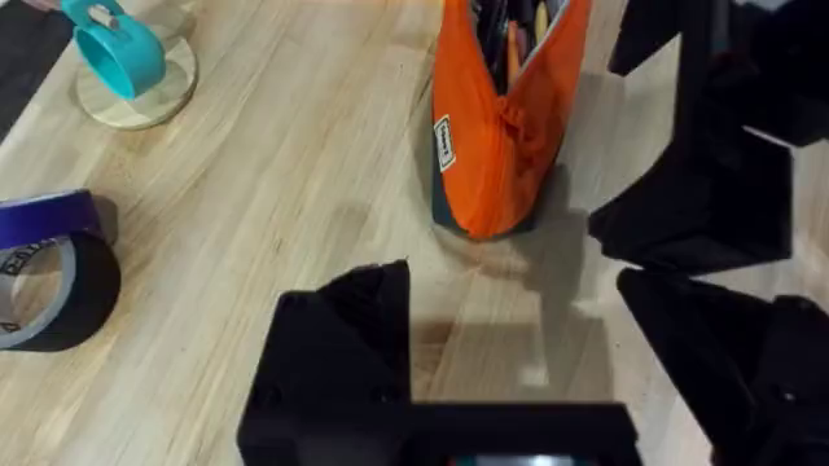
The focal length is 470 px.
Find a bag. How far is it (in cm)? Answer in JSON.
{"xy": [499, 131], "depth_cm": 28.0}
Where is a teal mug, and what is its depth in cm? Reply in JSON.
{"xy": [122, 51], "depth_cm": 31.9}
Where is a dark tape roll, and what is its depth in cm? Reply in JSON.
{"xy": [73, 316], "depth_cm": 32.0}
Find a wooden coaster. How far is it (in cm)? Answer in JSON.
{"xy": [145, 111], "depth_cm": 39.0}
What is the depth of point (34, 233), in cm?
29.7
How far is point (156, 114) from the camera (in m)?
0.389
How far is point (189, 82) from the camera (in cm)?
39.7
